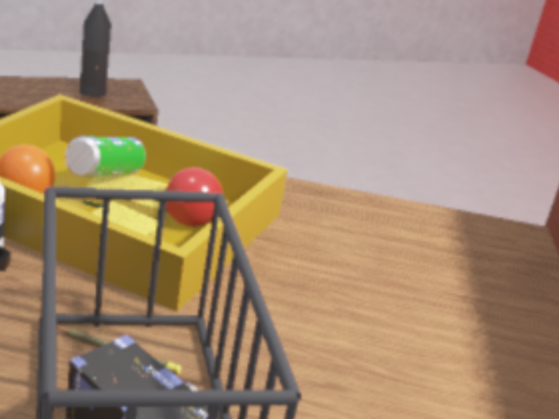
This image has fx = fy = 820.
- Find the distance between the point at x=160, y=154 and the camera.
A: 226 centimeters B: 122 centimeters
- B
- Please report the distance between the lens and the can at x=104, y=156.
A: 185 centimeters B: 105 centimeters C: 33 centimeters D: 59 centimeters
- B
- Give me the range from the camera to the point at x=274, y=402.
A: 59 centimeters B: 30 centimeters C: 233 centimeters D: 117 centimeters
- A
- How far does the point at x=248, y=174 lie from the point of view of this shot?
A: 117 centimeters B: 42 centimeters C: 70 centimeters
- A
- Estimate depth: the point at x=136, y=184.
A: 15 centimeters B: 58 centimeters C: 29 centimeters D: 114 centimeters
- D
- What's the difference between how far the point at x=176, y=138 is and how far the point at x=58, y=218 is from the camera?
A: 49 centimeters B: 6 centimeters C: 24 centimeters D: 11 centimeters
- C
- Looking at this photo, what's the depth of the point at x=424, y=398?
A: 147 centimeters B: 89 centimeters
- B
